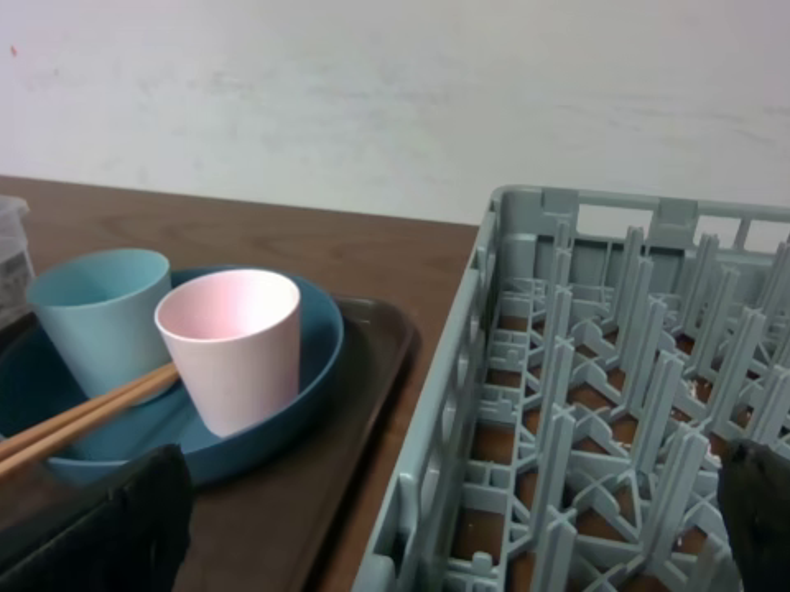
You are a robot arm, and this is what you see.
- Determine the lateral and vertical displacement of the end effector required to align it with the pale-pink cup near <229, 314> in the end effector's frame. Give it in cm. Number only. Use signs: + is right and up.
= (-13.1, -7.5)
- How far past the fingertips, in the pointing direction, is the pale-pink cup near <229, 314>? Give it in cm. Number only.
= 21.7
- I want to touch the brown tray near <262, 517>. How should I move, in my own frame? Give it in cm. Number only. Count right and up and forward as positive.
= (-9.6, -15.4, 13.5)
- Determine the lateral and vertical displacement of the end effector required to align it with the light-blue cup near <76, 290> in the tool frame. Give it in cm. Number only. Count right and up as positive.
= (-22.9, -6.3)
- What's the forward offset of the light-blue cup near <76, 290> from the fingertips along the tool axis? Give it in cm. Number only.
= 22.6
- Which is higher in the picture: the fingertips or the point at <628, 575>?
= the fingertips
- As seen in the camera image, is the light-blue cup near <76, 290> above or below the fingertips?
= above
